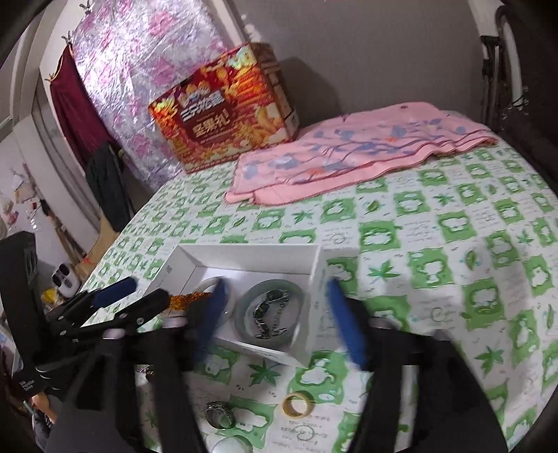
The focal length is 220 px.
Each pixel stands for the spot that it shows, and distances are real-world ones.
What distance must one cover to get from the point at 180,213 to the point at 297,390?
1.343 feet

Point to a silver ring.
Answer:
(219,414)

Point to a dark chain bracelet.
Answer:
[270, 314]

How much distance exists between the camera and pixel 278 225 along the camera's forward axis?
282 millimetres

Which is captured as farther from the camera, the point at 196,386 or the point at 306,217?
the point at 306,217

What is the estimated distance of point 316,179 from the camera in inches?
12.24

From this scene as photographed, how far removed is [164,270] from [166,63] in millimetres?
727

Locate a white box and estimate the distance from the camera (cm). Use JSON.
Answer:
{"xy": [244, 258], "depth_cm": 22.4}

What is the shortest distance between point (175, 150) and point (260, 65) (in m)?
0.395

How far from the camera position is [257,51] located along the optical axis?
0.369 metres

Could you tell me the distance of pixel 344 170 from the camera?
0.997 feet

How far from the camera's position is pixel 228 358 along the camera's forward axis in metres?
0.166

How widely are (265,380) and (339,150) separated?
36.7cm

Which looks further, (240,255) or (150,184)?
(150,184)

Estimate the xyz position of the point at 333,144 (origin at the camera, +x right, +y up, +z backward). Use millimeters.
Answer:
(112, 167, -395)

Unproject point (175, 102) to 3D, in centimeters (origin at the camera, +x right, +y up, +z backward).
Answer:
(-29.1, 35.9, -48.7)

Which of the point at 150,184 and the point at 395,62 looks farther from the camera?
the point at 150,184

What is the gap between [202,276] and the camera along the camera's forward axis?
0.261 metres

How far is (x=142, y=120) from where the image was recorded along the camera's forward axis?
677mm

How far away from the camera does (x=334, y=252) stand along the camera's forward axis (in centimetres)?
21.8

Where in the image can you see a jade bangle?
[244, 307]
